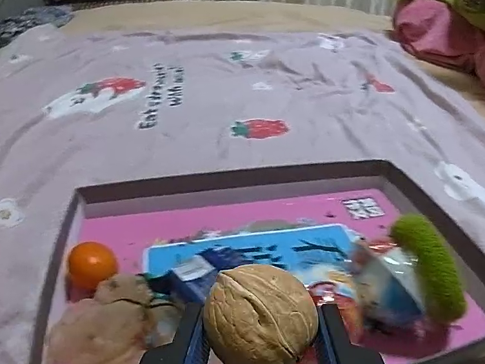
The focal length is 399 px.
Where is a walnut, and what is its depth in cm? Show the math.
Location: (261, 324)
Endpoints: (205, 296), (311, 345)
Apparent size = √((311 − 205)² + (345 − 296)²) = 117 px
True size ≈ 3.2 cm
Depth = focal length × true size / apparent size = 399 × 3.2 / 117 = 10.9 cm
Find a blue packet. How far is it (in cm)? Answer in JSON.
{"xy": [195, 278], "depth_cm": 24.5}
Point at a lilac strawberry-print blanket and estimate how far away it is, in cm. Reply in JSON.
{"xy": [208, 103], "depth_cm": 55.1}
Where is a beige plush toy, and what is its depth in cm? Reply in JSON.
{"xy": [108, 318], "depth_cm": 18.8}
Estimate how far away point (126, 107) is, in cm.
52.5
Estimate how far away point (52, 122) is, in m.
0.47
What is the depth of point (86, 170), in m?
0.40
